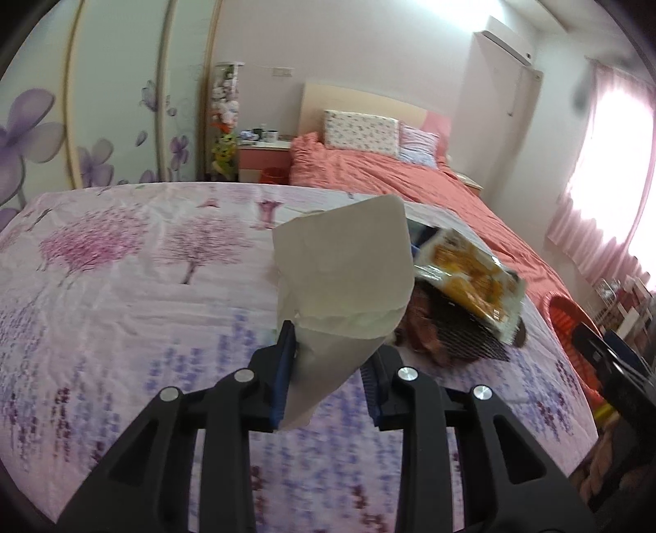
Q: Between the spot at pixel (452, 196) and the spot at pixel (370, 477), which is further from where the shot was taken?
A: The spot at pixel (452, 196).
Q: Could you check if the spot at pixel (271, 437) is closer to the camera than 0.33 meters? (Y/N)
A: Y.
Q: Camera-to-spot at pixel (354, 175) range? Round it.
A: 1.4 meters.
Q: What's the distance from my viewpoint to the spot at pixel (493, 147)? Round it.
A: 2.2 meters.
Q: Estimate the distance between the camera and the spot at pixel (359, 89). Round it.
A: 1.8 meters.
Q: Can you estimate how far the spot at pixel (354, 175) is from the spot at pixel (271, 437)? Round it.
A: 1.4 meters.
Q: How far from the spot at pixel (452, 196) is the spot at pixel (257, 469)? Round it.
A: 1.7 meters.
